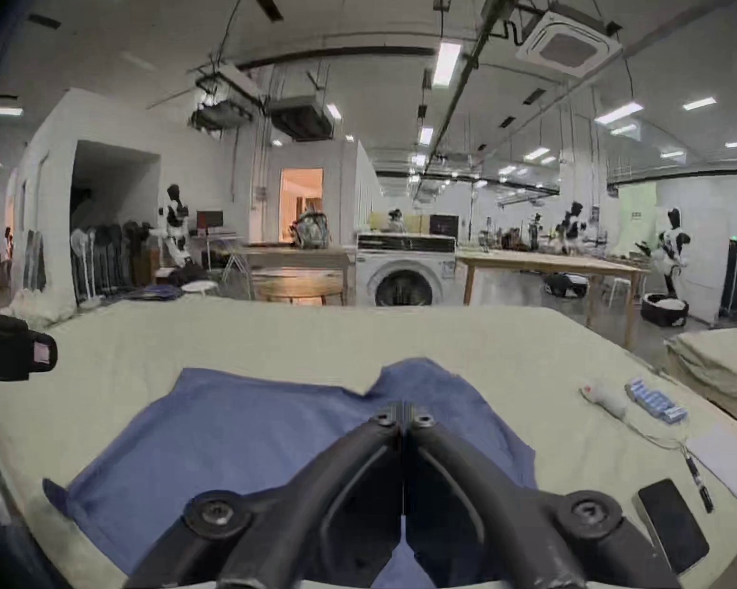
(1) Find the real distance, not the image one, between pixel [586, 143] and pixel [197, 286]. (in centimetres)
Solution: 796.8
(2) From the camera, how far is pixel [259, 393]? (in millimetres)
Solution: 491
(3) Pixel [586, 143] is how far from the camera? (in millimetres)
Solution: 4380
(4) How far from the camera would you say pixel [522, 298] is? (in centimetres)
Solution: 376.8
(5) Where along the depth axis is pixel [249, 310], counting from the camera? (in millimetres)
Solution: 1027
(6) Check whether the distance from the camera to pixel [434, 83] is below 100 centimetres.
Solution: No.
